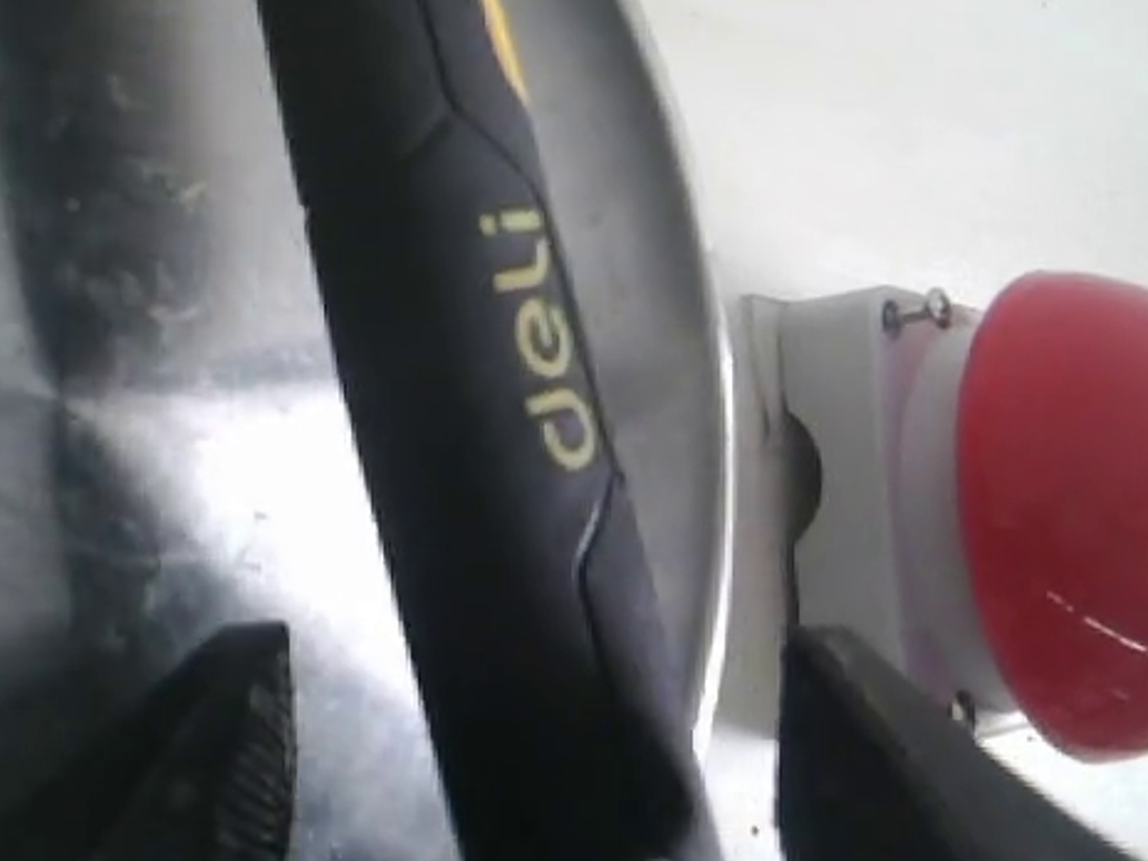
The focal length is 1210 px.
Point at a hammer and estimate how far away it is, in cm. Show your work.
Position in the image: (493, 397)
Endpoints: (368, 475), (602, 415)
Apparent size = √((602 − 368)² + (475 − 415)²) = 242 px
Real size ≈ 2.0 cm
Depth = focal length × real size ÷ apparent size = 1210 × 2.0 ÷ 242 = 10.0 cm
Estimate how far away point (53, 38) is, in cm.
12.7
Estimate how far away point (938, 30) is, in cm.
29.4
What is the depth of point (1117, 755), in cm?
21.5
